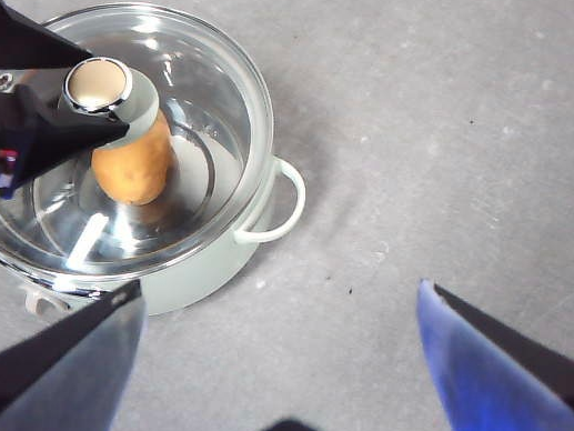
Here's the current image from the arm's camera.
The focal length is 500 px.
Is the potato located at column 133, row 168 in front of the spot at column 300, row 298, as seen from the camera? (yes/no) No
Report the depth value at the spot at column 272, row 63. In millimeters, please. ~573mm
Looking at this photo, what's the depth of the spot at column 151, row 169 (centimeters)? ~41.7cm
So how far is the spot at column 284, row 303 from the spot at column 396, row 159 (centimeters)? ~19.6cm
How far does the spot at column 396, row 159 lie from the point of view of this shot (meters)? ~0.535m
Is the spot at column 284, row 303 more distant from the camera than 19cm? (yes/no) Yes
